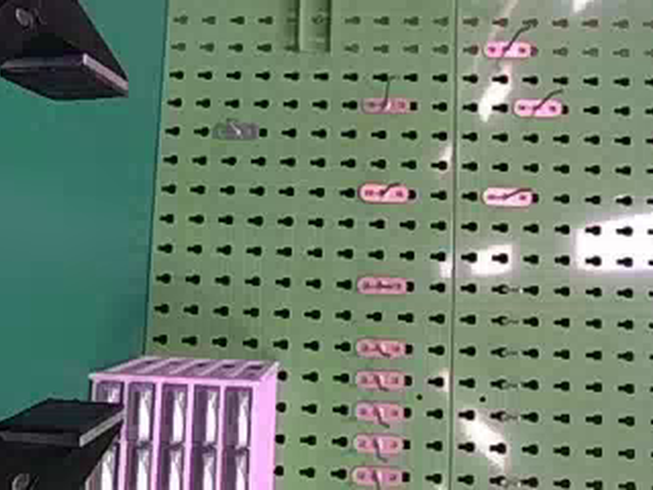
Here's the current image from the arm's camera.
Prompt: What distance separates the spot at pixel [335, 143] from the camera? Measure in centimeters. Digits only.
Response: 72.7

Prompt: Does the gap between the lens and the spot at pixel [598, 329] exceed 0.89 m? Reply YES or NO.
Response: NO

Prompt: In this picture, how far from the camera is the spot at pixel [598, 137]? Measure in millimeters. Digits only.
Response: 711

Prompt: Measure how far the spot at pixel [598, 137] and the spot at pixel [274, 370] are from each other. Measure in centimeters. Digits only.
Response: 64.2

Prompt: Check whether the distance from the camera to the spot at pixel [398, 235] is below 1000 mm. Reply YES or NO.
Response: YES

